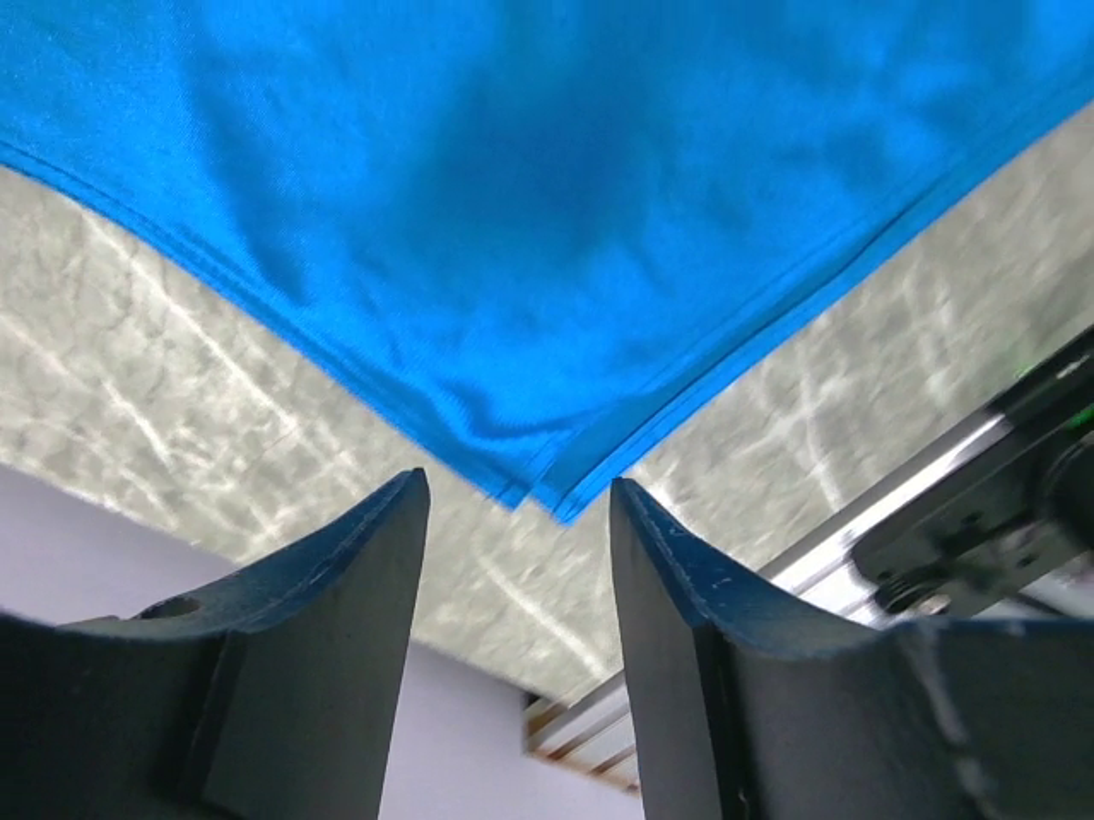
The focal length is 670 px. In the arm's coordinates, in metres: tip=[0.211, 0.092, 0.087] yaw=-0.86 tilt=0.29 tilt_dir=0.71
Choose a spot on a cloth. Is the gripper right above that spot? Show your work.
Cloth: pixel (534, 221)
Spot straight below the gripper: (530, 328)
Offset right in the image ≈ 0.001 m
Offset up in the image ≈ 0.035 m
Image right, in the arm's axes = (cos(yaw), sin(yaw)) = (cos(-0.86), sin(-0.86)) = (0.652, -0.758)
Image up, in the arm's axes = (-sin(yaw), cos(yaw)) = (0.758, 0.652)
Move = offset right × image right + offset up × image up = 0.001 × (0.652, -0.758) + 0.035 × (0.758, 0.652) = (0.027, 0.022) m
Target = tip + move = (0.211, 0.092) + (0.027, 0.022) = (0.238, 0.114) m
Distance to move = √(0.027² + 0.022²) = 0.035 m
Lined up (within 0.02 m)? 0.035 ≥ 0.02, so no
